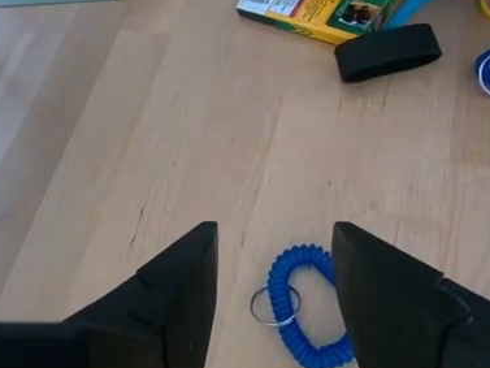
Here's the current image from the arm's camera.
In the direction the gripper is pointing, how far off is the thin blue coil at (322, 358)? about 2.0 inches
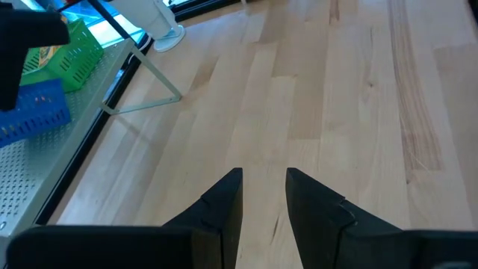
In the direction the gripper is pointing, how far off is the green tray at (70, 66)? about 11.0 inches
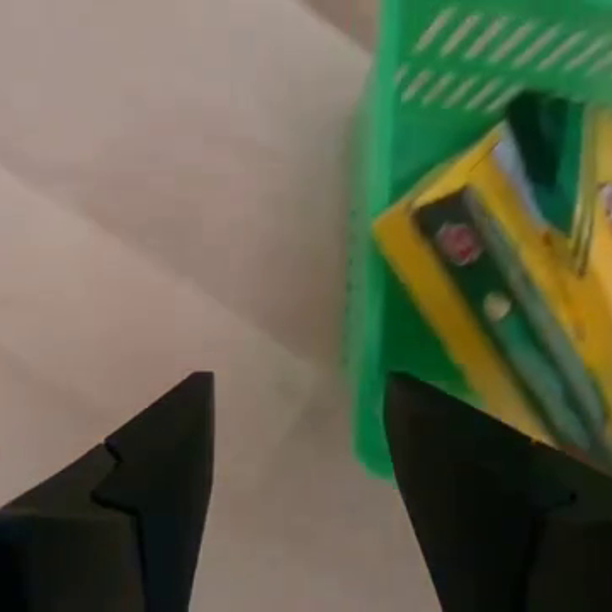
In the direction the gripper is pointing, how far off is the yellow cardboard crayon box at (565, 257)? about 1.5 inches
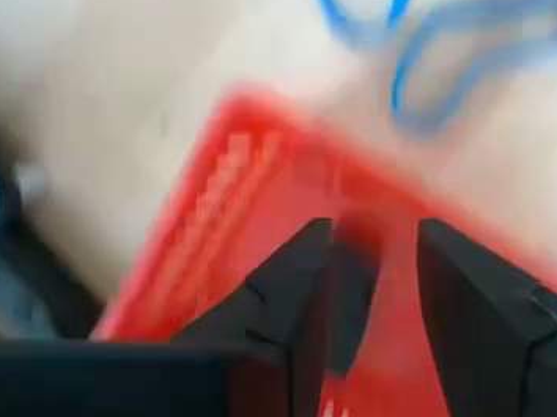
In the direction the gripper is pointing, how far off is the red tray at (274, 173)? about 3.4 inches
